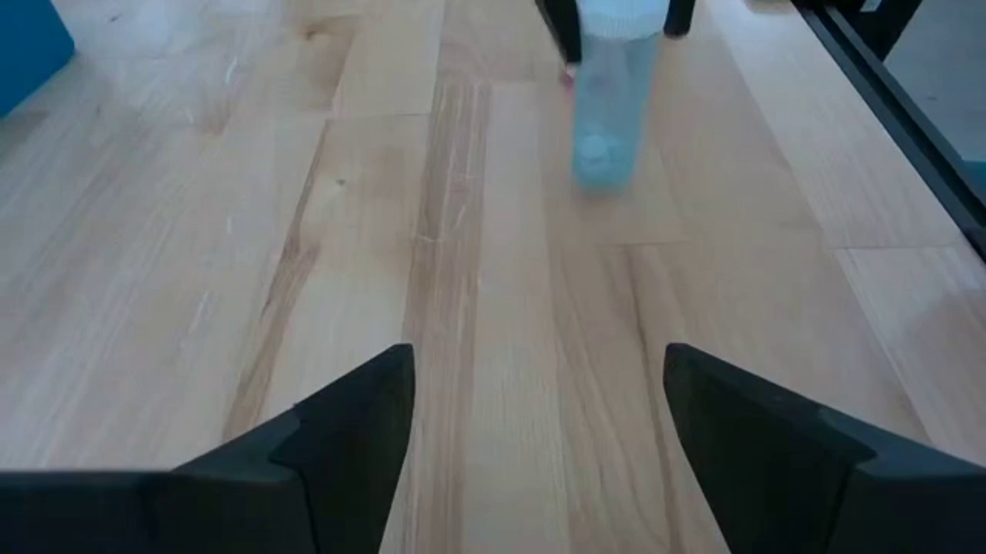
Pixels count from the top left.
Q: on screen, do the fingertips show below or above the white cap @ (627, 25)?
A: below
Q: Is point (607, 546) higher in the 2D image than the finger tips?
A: no
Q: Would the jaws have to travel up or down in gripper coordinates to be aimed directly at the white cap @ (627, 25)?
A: up
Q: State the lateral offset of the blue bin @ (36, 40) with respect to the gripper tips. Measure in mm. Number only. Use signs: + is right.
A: -242
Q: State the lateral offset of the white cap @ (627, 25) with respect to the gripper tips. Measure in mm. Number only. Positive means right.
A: +24
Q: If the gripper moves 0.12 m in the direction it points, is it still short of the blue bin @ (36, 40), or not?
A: yes
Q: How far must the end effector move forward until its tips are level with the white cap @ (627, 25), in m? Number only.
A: 0.050
